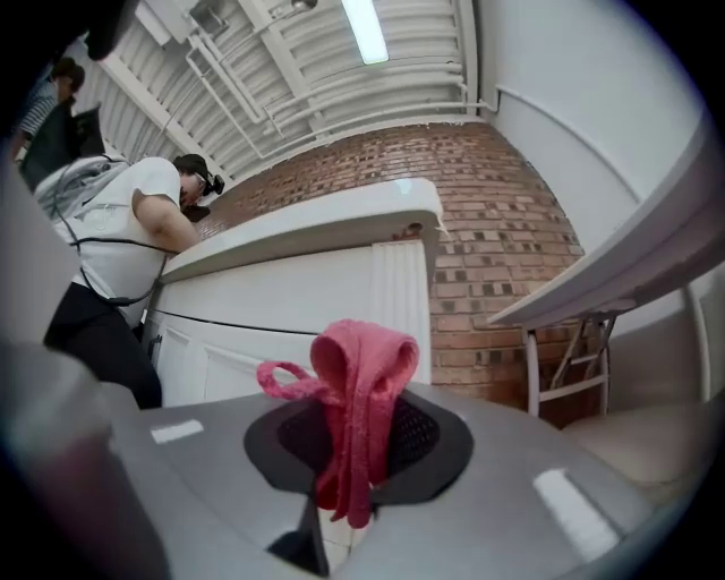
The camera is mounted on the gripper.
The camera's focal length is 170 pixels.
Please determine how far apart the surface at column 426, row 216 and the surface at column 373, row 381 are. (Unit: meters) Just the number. 0.135
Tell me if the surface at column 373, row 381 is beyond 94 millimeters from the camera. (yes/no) no
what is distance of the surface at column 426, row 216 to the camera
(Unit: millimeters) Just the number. 139
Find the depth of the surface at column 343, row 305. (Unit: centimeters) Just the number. 15.9
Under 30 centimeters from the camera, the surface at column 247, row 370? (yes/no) yes
